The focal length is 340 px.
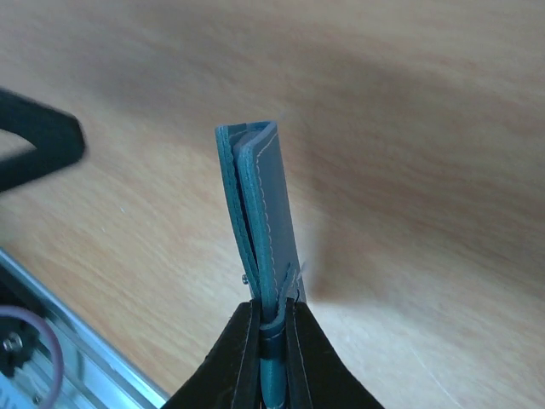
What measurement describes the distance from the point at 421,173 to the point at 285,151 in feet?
0.246

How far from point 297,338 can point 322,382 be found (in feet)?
0.050

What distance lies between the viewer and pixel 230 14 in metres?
0.214

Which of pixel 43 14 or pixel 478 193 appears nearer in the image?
pixel 478 193

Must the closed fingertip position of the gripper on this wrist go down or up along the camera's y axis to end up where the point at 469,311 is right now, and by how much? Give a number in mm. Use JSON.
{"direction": "down", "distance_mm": 19}

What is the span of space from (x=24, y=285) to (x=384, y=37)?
33.5cm

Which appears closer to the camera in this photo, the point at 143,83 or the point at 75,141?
the point at 75,141

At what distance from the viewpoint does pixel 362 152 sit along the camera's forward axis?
18.0 centimetres

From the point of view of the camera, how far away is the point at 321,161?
18.9 centimetres

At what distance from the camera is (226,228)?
0.693 feet

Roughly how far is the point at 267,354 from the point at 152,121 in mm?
202

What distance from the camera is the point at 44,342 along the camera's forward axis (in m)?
0.270

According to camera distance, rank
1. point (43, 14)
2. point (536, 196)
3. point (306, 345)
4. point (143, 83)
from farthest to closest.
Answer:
1. point (43, 14)
2. point (143, 83)
3. point (536, 196)
4. point (306, 345)

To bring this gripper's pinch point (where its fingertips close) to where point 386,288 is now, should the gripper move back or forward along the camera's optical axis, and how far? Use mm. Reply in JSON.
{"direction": "forward", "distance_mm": 78}

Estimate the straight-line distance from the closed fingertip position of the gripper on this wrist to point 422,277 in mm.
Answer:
105

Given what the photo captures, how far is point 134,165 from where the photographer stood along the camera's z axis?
24.2cm

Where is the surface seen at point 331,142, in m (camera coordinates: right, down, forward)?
(0.034, -0.033, 0.187)

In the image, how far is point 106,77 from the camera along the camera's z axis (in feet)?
0.838

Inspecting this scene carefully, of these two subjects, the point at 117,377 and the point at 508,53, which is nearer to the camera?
the point at 508,53

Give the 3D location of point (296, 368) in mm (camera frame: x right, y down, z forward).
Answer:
(5, 31, 62)

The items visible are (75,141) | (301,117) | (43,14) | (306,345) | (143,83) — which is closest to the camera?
(306,345)

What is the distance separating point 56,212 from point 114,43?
14.4cm

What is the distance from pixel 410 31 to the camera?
171 millimetres

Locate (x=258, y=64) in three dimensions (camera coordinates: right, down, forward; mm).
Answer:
(-7, -84, 205)

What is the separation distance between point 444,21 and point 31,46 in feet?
1.069

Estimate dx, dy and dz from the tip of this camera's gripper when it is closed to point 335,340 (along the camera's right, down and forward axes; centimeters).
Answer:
(3.6, 4.2, 8.8)

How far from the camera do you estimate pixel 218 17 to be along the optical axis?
217 mm
